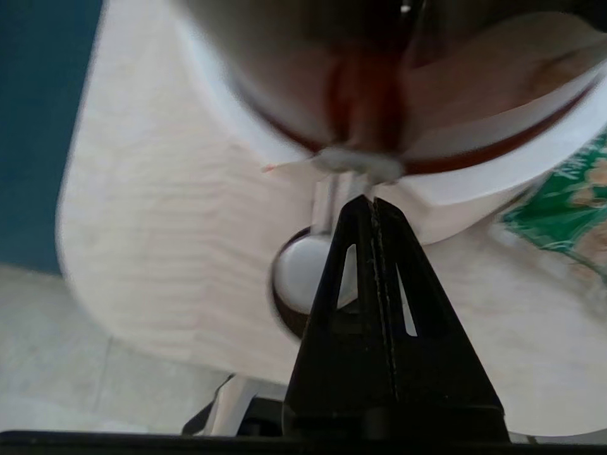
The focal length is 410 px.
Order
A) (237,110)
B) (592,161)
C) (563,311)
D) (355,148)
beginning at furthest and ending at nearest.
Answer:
(563,311), (592,161), (237,110), (355,148)

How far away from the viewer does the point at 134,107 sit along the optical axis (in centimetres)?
46.7

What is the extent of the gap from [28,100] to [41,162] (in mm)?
145

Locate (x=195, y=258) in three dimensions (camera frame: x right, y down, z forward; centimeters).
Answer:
(-11.0, 3.2, 42.4)

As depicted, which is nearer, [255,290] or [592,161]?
[592,161]

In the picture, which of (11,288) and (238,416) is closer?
(238,416)

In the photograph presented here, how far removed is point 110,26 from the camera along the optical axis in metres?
0.489

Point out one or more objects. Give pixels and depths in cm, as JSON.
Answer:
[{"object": "cup", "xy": [300, 282], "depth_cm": 13.3}]

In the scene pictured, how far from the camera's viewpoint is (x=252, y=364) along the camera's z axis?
0.395m

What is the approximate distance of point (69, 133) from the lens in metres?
0.832

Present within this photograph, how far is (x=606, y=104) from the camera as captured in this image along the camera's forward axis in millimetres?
134

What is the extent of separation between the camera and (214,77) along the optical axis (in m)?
0.167

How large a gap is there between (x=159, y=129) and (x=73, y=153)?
110 mm

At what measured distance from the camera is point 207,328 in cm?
41.1

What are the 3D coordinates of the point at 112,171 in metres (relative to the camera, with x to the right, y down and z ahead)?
(-0.211, -0.062, 0.463)

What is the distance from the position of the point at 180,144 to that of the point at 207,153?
3.4 cm

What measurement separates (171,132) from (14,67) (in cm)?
68.5

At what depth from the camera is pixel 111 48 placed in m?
0.485
